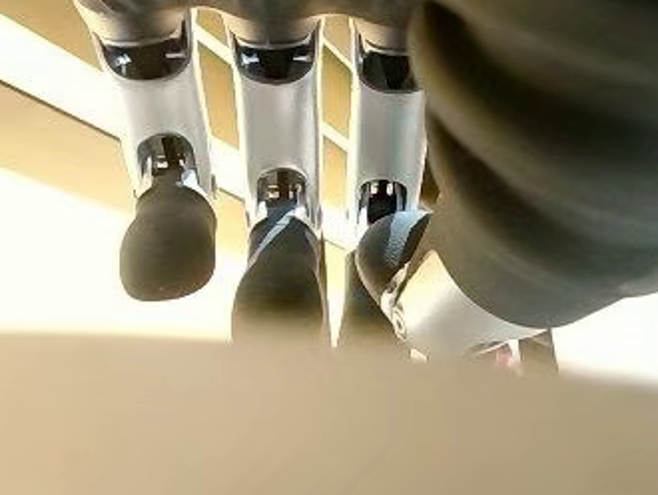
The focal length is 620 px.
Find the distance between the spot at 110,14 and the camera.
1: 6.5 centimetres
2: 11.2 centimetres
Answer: 2
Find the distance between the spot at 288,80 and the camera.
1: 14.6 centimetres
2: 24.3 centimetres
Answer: 1
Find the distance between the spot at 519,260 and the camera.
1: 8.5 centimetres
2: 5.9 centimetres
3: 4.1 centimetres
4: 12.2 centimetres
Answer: 1
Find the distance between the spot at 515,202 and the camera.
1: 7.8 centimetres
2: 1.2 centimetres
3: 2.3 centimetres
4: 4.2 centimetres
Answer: 1
